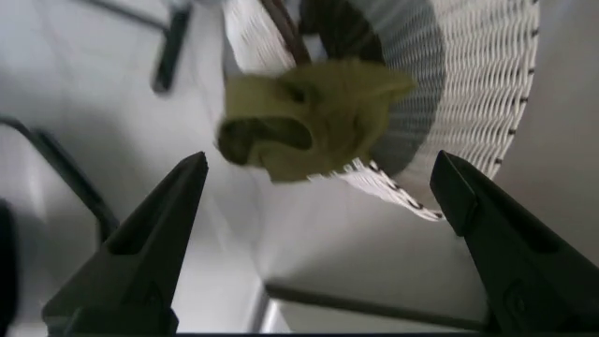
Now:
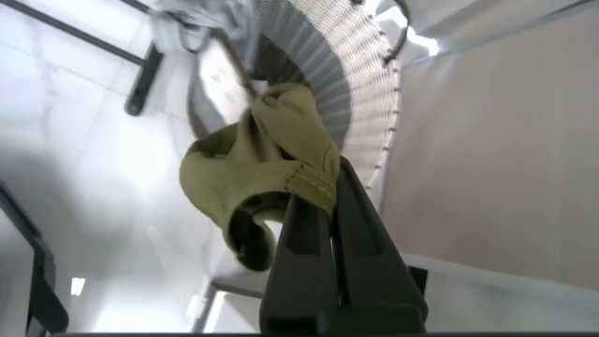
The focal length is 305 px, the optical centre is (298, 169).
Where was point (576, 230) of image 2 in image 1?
out of view
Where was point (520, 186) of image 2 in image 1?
out of view
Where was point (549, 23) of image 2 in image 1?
out of view
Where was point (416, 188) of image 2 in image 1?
[517, 166]
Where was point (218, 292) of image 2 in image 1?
[271, 303]
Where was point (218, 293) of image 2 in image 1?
[271, 304]
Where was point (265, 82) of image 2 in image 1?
[318, 41]
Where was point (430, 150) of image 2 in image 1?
[542, 114]
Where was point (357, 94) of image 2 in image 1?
[457, 44]
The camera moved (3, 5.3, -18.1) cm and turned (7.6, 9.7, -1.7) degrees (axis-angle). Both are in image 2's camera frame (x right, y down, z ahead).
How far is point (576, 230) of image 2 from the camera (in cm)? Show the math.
Match in image 1: out of view, so can't triangulate
Depth: about 71.6 cm
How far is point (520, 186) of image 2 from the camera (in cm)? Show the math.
Match in image 1: out of view, so can't triangulate
Depth: about 83.5 cm
